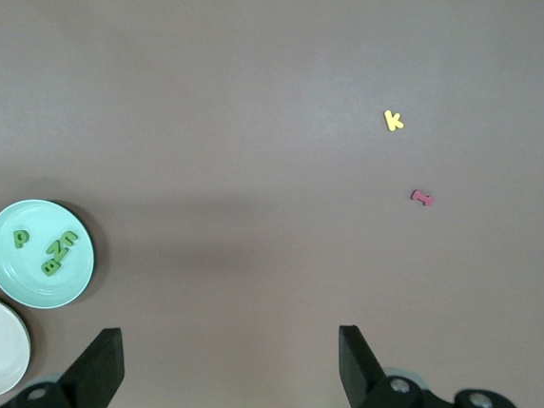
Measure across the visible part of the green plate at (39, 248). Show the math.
True size: about 19.3 cm
Edge pixels: (39, 200), (39, 307)
Size in the image = 307 - 200 = 107 px
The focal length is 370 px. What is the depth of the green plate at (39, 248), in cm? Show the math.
Distance = focal length * true size / size in the image = 370 * 19.3 / 107 = 66.7 cm
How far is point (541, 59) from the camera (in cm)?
56.7
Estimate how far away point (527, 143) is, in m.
0.585
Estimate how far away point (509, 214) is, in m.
0.602
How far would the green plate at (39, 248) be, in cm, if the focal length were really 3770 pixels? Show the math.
Distance = focal length * true size / size in the image = 3770 * 19.3 / 107 = 680.0 cm
